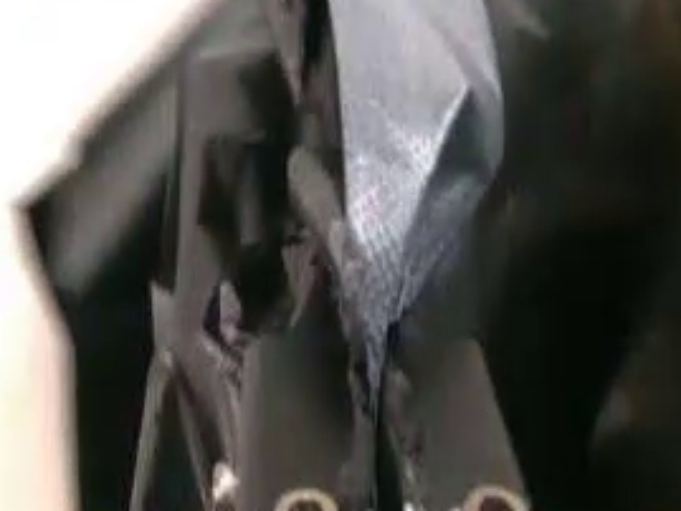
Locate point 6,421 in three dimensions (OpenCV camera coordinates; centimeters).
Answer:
(-9.9, 3.7, 23.4)

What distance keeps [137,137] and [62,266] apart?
36 mm

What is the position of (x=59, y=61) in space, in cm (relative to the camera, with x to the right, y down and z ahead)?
(-8.2, -4.2, 23.6)

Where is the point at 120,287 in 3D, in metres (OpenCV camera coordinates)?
(-0.062, 0.007, 0.228)

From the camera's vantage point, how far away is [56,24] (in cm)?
23.5

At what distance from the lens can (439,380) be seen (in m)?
0.11

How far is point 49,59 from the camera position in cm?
23.5

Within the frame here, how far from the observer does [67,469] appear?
0.24m

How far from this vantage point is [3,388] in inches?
9.19

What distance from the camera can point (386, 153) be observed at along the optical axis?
11.4 cm

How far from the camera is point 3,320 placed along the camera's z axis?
232mm

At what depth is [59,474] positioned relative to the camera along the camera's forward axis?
245 mm

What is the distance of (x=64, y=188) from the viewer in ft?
0.78
